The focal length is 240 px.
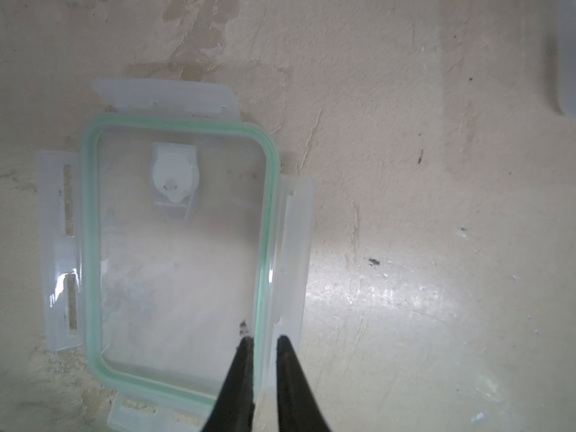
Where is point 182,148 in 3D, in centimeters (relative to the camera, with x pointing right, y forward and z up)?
(-7.2, 15.6, 4.3)

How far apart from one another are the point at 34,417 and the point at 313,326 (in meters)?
0.266

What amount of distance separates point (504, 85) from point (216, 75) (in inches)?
6.53

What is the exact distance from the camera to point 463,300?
0.165 meters

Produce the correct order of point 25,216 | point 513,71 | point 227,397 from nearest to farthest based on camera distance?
1. point 227,397
2. point 513,71
3. point 25,216

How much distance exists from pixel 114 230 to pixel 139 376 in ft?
0.373

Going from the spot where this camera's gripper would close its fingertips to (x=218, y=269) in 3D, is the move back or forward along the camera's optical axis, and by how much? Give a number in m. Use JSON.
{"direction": "forward", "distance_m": 0.073}

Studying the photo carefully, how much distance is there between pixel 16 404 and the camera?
0.661 ft

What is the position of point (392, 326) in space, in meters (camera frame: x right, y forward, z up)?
(0.069, 0.171, -0.069)

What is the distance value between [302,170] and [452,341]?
144 mm

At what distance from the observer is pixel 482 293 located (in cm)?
16.4

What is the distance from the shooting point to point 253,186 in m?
0.158

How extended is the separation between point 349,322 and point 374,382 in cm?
4.6

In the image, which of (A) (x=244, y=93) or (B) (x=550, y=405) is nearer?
(A) (x=244, y=93)

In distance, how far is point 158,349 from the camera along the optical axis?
18.4 centimetres

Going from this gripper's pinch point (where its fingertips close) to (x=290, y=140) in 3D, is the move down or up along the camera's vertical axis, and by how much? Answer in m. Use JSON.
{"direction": "up", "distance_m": 0.093}

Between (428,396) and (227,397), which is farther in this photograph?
(428,396)

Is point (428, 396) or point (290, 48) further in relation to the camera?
point (428, 396)

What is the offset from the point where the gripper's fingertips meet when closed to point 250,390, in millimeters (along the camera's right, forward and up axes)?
(-3, -23, -1)

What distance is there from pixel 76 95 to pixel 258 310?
0.191 meters

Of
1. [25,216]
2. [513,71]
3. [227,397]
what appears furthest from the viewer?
[25,216]

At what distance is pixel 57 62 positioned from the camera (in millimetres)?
152

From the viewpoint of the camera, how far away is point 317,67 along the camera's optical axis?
14.6 centimetres

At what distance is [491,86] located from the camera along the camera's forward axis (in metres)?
0.144

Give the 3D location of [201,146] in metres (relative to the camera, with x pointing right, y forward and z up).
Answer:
(-0.058, 0.155, 0.044)

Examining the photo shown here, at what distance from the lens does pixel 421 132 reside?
14.9 cm

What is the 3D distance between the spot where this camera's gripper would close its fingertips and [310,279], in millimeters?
75
